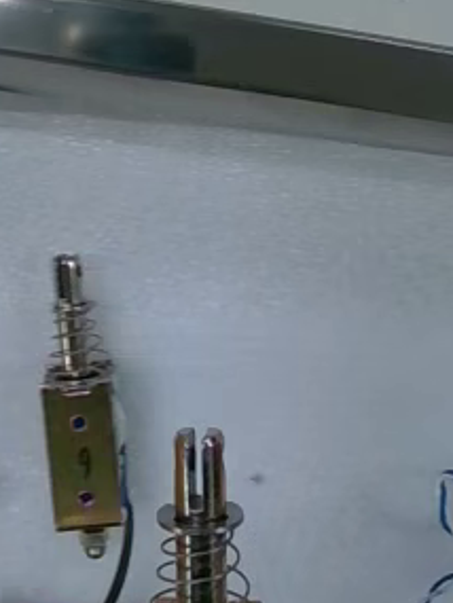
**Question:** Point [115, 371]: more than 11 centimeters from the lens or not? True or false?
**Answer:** true

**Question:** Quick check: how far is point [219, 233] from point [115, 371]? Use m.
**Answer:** 0.035 meters

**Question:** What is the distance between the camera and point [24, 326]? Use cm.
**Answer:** 16.7 centimeters

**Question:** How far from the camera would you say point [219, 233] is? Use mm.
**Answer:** 168 millimeters

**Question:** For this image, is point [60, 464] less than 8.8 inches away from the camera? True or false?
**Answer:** true

